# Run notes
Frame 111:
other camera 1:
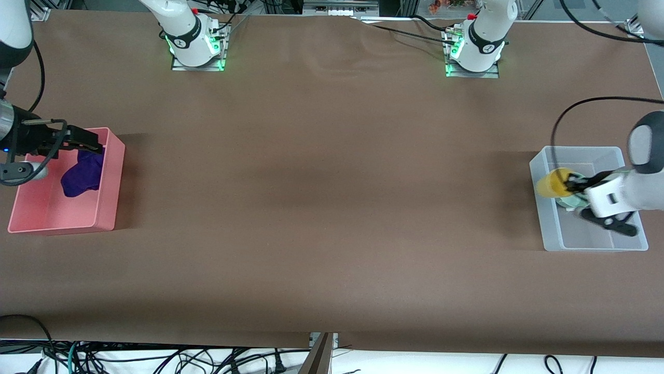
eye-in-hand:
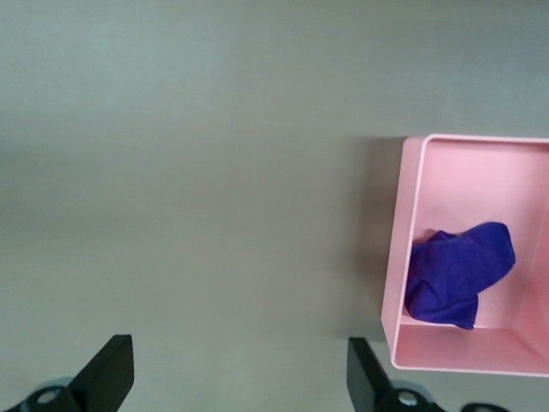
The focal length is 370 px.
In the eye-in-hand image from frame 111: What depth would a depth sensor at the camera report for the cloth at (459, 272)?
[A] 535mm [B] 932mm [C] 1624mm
A
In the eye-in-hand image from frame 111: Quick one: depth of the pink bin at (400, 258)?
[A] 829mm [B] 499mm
B
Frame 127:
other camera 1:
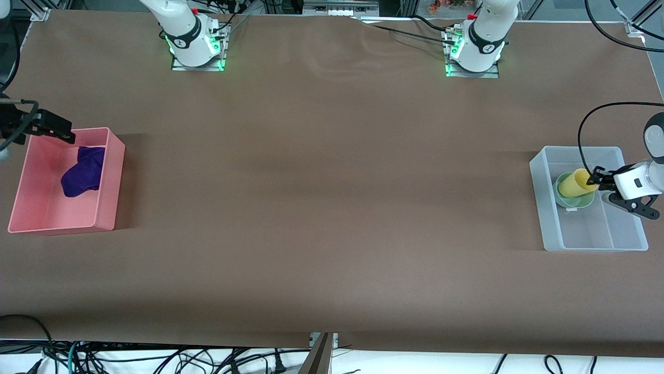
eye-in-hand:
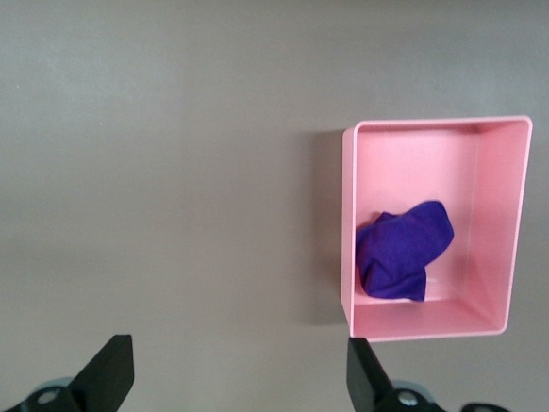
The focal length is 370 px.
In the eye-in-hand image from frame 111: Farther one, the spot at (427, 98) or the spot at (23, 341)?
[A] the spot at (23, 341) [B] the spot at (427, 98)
A
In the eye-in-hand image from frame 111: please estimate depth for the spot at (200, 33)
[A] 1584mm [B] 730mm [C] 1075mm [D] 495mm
D
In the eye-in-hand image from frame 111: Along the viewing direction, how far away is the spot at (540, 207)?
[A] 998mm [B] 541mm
B
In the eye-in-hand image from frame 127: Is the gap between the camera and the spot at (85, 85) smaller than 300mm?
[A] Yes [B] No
B
